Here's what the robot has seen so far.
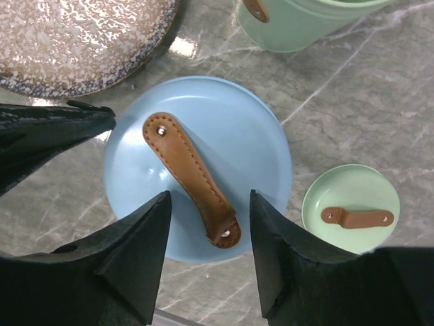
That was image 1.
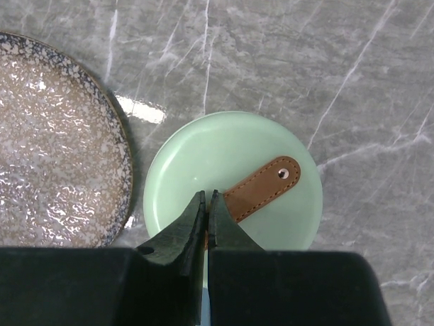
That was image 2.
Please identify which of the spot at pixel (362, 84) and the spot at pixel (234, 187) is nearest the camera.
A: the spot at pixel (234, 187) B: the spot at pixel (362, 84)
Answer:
A
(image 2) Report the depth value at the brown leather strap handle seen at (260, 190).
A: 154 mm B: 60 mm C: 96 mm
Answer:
A
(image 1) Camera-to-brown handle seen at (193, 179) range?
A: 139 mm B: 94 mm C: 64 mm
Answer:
A
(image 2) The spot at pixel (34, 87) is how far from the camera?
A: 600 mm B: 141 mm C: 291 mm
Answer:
C
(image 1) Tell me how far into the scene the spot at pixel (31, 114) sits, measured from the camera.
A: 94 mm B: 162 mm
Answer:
A
